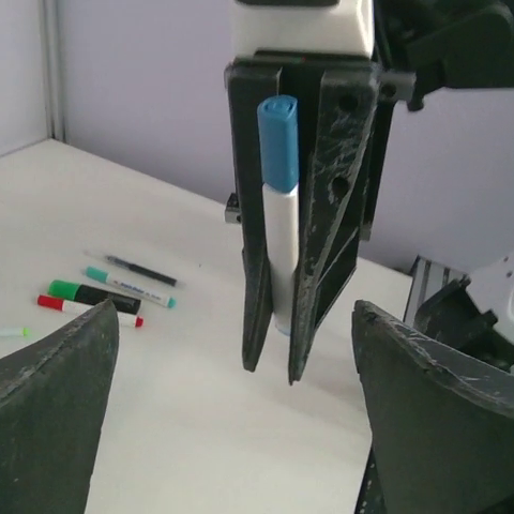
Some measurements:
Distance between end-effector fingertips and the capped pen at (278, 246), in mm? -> 39 millimeters
